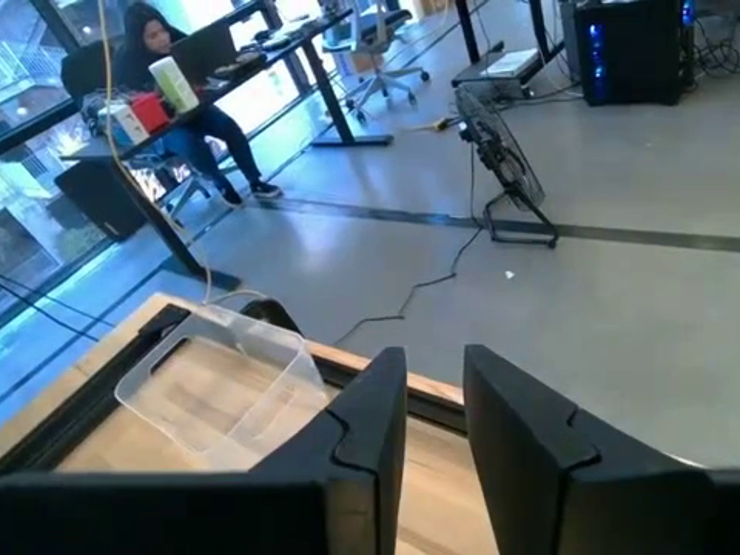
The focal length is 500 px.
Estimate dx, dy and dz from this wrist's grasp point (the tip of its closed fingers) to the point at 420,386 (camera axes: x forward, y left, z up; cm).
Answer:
(35.9, -3.2, -8.4)

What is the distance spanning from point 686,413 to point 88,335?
2740 mm

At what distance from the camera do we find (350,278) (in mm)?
2237

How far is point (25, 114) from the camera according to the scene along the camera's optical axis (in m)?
3.103

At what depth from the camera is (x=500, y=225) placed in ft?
6.828

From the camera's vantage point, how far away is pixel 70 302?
3.102 m

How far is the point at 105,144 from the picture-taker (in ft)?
7.333

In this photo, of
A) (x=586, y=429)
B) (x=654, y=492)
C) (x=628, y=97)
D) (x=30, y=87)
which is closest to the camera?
(x=654, y=492)

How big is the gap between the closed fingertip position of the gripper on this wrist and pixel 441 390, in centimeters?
36.0

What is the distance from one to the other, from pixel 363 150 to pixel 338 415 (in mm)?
3320

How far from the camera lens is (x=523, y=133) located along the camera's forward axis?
2648 mm

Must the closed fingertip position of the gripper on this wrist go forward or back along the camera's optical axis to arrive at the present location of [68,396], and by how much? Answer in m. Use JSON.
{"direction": "forward", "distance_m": 0.578}

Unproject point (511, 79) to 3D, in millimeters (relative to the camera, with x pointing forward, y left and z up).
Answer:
(2915, -842, 1179)

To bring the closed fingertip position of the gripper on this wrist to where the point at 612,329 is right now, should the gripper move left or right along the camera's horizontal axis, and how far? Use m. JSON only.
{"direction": "right", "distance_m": 0.735}

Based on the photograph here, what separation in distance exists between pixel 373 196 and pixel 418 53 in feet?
7.532

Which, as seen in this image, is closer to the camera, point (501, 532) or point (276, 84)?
point (501, 532)

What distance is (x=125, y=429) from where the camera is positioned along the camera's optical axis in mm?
610

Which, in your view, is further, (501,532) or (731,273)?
(731,273)

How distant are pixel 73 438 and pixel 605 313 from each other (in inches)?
57.16

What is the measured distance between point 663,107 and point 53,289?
3.790 meters

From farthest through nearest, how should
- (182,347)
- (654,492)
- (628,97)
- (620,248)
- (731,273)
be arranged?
(628,97) → (620,248) → (731,273) → (182,347) → (654,492)

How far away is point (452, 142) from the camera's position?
2868 mm

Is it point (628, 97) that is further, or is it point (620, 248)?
point (628, 97)

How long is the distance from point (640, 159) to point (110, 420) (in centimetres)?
220.9

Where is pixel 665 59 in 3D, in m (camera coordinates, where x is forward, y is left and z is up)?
(2.272, -1.399, 1.034)

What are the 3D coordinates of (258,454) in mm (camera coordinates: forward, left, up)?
(464, 102, -163)

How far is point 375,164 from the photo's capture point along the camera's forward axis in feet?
9.995
